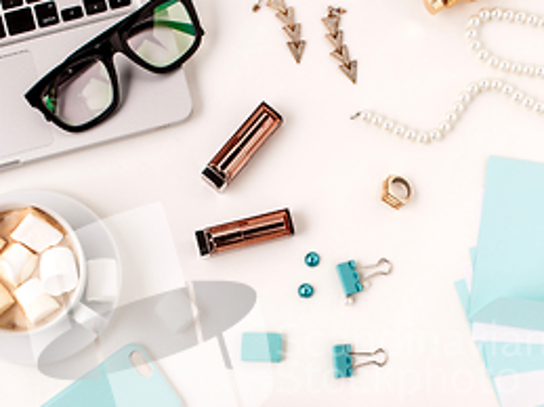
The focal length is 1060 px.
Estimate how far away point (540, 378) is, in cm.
80.0
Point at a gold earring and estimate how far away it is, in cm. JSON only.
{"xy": [284, 22], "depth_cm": 80.7}
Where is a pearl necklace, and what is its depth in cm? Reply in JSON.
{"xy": [500, 80], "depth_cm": 80.8}
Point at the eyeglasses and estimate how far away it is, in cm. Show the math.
Position in the image: (95, 61)
Opposite edges: (43, 114), (194, 9)
Span in the image = √((194 - 43)² + (114 - 9)²) = 184 px
Real span ≈ 13.6 cm
Distance = focal length · real span / span in the image = 1060 · 13.6 / 184 = 78.3 cm
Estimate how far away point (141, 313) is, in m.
0.792
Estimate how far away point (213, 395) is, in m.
0.790
